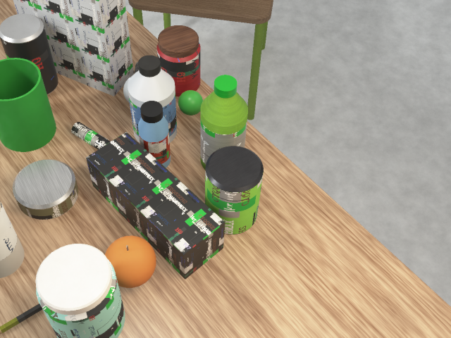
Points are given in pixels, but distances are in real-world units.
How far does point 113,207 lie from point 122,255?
12.7 cm

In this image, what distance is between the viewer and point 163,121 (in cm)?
80.2

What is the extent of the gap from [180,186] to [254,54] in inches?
45.73

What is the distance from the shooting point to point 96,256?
2.089ft

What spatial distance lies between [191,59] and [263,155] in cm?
18.5

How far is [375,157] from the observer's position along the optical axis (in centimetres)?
201.4

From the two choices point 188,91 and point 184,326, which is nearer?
point 184,326

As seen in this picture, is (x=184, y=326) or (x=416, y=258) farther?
(x=416, y=258)

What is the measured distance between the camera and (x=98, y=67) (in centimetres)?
91.5

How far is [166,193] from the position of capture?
75.8 centimetres

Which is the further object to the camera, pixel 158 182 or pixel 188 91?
pixel 188 91

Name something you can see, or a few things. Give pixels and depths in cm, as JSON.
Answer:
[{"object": "jar", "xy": [80, 293], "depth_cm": 61.0}]

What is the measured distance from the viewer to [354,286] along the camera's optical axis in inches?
30.08

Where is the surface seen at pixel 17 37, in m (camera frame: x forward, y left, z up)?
(0.850, 0.304, 0.192)

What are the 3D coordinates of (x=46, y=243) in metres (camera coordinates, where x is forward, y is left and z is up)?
(0.785, 0.242, -0.101)

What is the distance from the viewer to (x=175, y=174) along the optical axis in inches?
33.94

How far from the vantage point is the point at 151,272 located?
0.73m

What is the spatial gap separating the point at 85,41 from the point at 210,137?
0.839 feet
